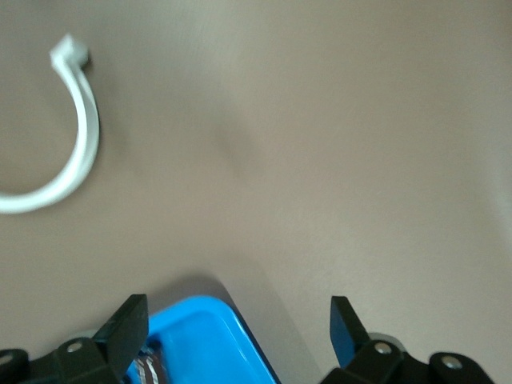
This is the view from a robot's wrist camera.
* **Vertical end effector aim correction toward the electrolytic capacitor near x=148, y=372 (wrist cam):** Down.
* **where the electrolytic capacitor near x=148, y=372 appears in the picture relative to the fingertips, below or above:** Below.
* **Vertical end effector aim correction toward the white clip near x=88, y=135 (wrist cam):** Up.
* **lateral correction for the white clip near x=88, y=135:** Left.
